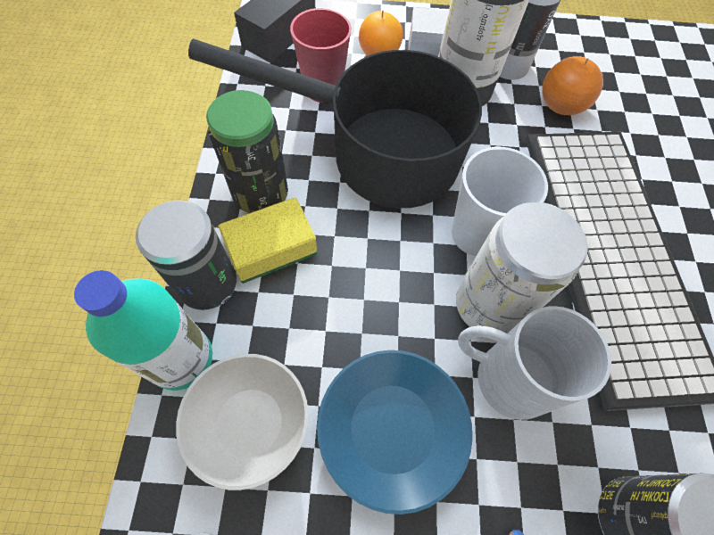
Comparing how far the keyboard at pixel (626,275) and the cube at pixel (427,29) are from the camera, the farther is the cube.
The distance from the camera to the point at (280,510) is 420 mm.
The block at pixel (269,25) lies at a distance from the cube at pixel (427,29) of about 219 mm.
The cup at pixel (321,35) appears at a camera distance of 610 mm.
